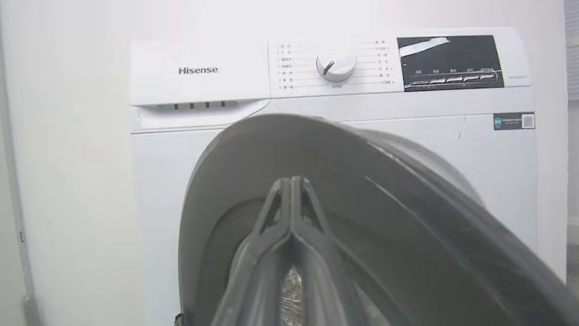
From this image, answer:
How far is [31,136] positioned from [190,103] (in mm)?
913

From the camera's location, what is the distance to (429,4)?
3.357 feet

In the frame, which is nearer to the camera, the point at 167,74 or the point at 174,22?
the point at 167,74

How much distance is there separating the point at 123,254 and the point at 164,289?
710 mm

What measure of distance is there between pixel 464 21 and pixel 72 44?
4.322ft

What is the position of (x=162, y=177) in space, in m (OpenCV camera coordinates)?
(-0.182, 0.021, 0.437)

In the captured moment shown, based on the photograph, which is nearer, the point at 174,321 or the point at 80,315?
the point at 174,321

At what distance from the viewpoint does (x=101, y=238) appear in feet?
3.367

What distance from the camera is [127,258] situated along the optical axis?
1031 mm

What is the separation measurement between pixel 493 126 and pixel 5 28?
1425mm

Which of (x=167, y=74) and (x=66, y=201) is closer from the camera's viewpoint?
(x=167, y=74)

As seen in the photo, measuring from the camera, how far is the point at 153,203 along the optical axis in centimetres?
44.0

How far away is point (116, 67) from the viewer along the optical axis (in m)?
1.005

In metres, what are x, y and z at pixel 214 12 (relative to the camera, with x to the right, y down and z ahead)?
(-0.248, -0.500, 1.013)

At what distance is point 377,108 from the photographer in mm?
440

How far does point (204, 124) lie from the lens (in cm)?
43.5

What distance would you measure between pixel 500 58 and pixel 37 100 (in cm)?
128.3

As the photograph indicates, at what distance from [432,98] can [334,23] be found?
2.262 feet

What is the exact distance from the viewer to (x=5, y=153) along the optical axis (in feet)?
3.214

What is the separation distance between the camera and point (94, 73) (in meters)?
1.003

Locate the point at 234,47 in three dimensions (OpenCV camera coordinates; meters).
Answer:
(-0.080, -0.168, 0.444)
